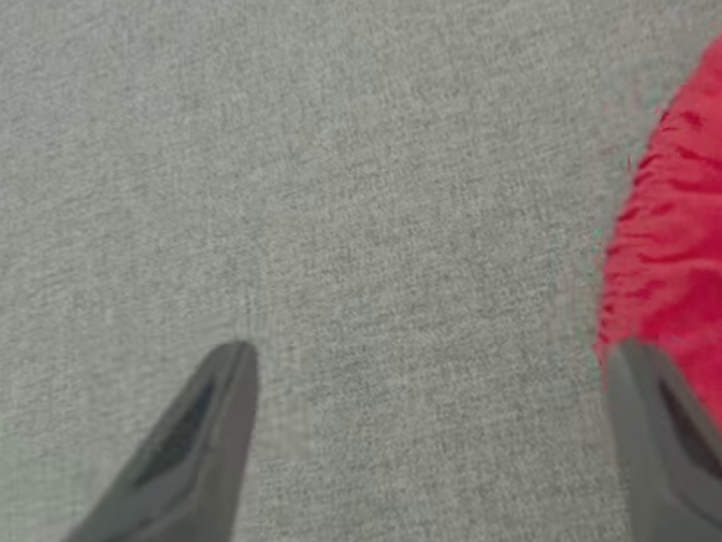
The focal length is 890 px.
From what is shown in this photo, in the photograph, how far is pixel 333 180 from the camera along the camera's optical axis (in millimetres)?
202

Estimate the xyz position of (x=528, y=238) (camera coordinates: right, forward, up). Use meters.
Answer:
(0.034, 0.177, 0.007)

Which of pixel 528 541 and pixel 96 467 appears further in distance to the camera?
pixel 96 467

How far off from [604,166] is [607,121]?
0.035 ft

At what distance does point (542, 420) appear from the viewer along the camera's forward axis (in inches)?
6.40

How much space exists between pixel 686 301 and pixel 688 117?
0.028 metres

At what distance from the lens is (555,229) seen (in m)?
0.175

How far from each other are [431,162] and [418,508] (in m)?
0.074

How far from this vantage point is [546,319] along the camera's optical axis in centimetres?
16.9

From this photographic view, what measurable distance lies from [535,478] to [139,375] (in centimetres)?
9.5

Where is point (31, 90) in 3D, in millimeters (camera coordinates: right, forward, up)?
(-95, 262, 52)

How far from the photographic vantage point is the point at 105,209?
229mm

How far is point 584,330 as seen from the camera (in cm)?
16.6

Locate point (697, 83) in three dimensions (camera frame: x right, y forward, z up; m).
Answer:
(0.050, 0.129, 0.028)

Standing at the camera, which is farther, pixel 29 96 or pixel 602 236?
pixel 29 96

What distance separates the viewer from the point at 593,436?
15.8cm

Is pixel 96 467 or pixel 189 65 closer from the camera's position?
pixel 96 467

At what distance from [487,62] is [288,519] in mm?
108

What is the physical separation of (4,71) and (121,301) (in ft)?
0.332

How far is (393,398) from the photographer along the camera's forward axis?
17.7cm

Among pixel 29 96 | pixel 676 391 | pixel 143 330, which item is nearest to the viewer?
pixel 676 391

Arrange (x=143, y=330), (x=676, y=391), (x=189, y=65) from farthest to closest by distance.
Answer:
(x=189, y=65) → (x=143, y=330) → (x=676, y=391)

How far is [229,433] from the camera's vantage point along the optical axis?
0.319ft
